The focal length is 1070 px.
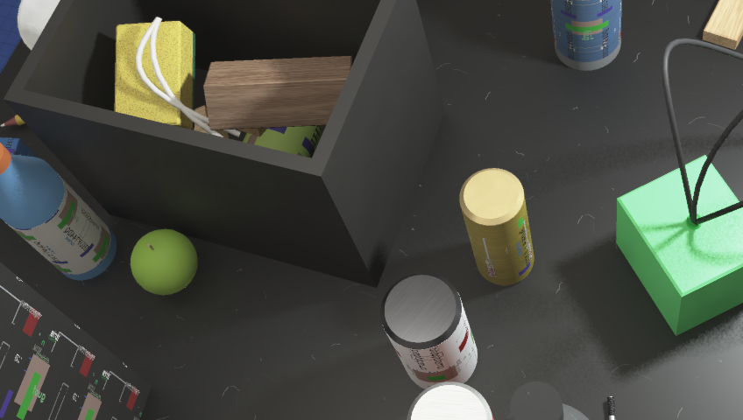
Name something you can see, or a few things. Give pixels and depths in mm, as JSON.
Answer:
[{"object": "can", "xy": [429, 329], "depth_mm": 846}]

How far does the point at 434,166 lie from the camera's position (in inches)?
41.46

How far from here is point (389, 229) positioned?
39.39 inches

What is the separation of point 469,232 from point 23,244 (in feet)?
1.594

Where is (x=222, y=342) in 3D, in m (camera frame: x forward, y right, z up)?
(1.012, -0.141, -0.125)

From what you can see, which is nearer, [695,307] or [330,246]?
[695,307]

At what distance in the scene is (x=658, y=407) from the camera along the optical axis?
0.904 meters

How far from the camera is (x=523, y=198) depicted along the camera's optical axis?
872 millimetres

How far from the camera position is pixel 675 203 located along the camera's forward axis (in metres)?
0.885

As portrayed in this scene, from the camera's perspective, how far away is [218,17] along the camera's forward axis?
1.045m

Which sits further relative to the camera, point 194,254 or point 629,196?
point 194,254

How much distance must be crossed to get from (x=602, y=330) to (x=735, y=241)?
147mm

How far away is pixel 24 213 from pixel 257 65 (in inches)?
9.64

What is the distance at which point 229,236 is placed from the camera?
1027 millimetres

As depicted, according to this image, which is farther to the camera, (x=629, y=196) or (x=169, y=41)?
(x=169, y=41)

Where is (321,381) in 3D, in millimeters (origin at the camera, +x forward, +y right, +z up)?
(974, -45, -157)

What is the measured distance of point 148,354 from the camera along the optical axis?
102.2 centimetres

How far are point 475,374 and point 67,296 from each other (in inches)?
16.46
